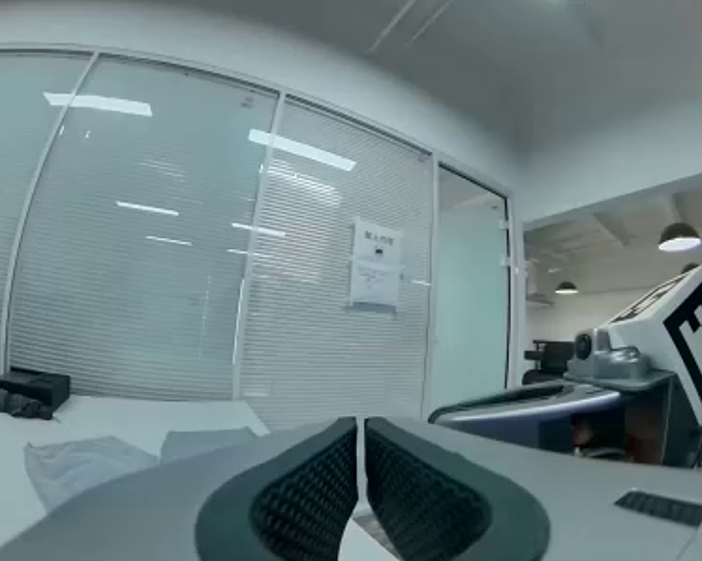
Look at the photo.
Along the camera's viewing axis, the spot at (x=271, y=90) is 137 centimeters out.
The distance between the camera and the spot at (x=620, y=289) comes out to 375 centimeters.
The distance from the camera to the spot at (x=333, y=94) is 154 centimeters.
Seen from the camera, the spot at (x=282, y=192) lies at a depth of 136 centimeters.
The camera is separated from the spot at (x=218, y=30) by 125 centimeters.
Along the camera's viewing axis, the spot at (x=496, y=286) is 207 centimeters out.
